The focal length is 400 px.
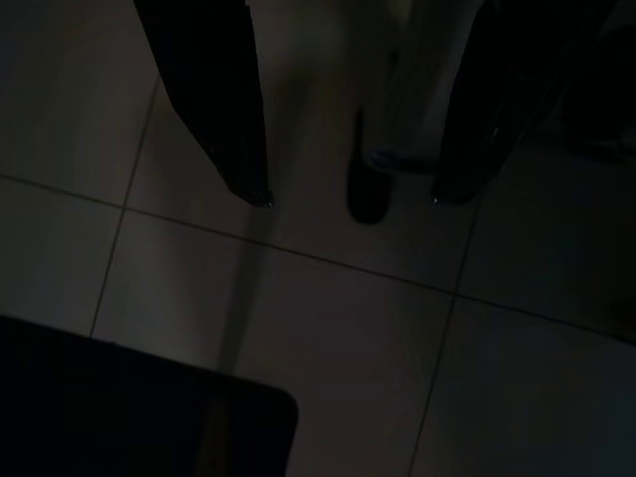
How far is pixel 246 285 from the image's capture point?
0.638 meters

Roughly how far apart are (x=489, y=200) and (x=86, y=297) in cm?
66.3

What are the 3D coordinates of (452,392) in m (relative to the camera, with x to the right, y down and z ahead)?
(0.210, 0.247, 0.626)

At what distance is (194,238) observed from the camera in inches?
25.42

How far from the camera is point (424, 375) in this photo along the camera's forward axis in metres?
0.626

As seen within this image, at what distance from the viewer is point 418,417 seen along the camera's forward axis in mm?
621

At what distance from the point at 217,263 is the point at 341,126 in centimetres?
29.7

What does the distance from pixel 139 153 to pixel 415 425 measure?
61.7cm

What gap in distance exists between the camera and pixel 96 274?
2.107 ft

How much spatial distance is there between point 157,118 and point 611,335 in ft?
2.654

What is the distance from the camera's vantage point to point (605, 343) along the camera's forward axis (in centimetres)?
63.3

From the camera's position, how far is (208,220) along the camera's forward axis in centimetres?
64.8

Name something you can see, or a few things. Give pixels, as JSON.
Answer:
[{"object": "dark mat", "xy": [130, 407]}]

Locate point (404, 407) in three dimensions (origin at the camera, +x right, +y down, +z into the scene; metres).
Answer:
(0.134, 0.270, 0.623)

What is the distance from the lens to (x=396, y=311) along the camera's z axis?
2.080 ft
